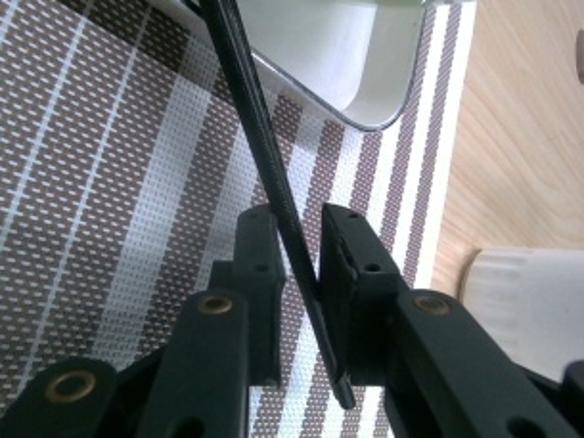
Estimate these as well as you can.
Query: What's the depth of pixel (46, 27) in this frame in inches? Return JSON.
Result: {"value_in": 3.3}
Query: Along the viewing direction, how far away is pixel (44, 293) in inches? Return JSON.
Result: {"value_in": 3.3}
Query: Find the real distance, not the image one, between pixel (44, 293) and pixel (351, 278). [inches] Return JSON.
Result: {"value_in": 2.5}
